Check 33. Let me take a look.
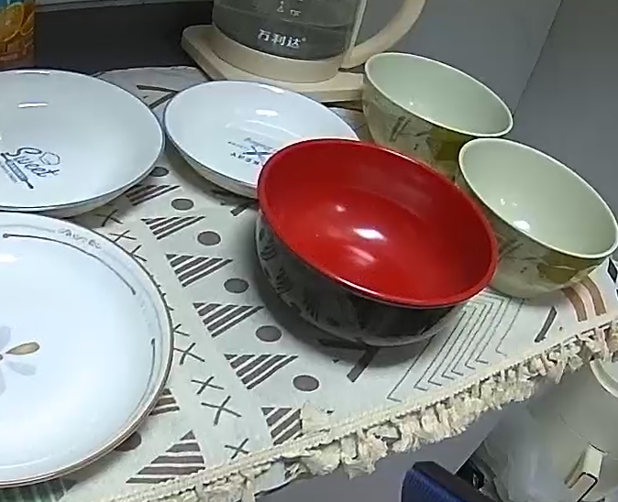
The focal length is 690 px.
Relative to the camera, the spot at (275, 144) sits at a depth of 61.4 centimetres.
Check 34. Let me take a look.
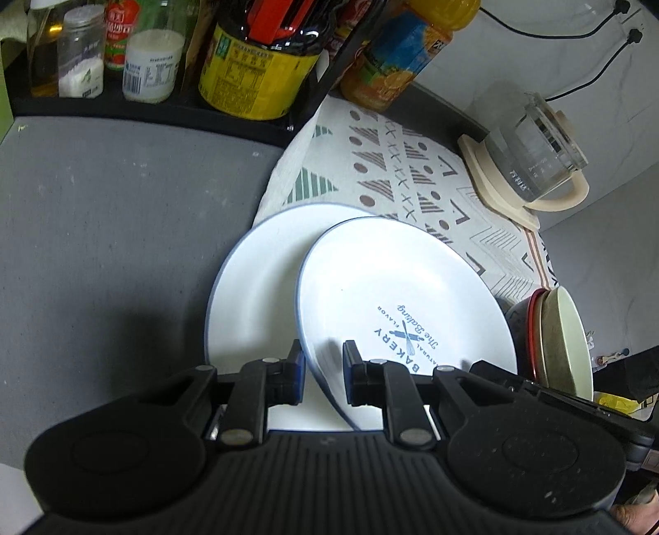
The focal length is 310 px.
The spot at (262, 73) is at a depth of 20.3 centimetres.
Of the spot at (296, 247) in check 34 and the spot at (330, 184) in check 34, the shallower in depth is the spot at (296, 247) in check 34.
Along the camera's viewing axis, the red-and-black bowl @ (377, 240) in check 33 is 50.9 centimetres out.
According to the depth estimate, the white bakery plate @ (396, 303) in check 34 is 20.4 centimetres from the camera.
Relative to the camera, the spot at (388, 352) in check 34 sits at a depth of 18.3 centimetres.
